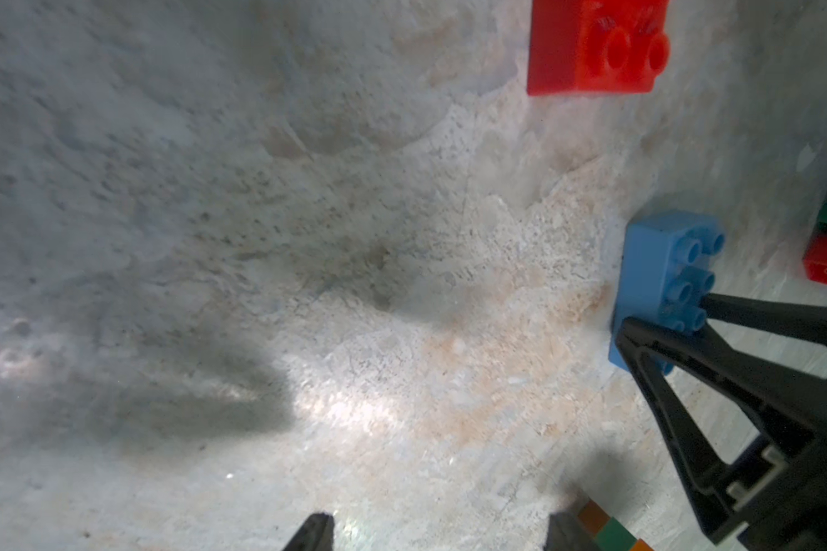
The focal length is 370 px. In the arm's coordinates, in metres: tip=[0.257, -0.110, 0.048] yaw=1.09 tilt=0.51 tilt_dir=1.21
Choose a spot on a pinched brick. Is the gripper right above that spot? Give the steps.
Pinched brick: pixel (657, 264)
Going straight down, the gripper lands at: (381, 427)
Offset right in the picture ≈ 0.111 m
Offset up in the picture ≈ 0.042 m
Picture right, in the arm's axes = (cos(yaw), sin(yaw)) = (cos(1.09), sin(1.09)) = (0.462, 0.887)
Picture up, in the arm's axes = (-sin(yaw), cos(yaw)) = (-0.887, 0.462)
Move = offset right * picture right + offset up * picture up = 0.111 * (0.462, 0.887) + 0.042 * (-0.887, 0.462) = (0.014, 0.118) m
Target = tip + move = (0.257, -0.110) + (0.014, 0.118) = (0.271, 0.008) m
Distance to move = sqrt(0.014^2 + 0.118^2) = 0.119 m
Lined up (within 0.02 m)? 0.119 >= 0.02, so no
